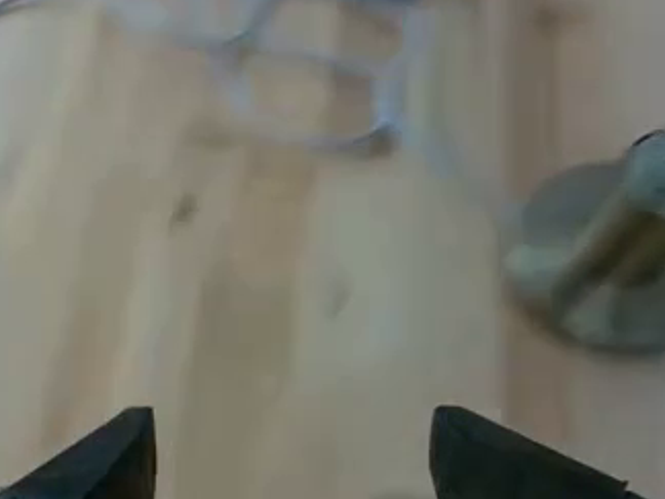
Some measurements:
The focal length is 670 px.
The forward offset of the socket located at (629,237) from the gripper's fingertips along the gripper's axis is 18.5 centimeters.
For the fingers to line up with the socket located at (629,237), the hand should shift 15.6 centimeters to the right.
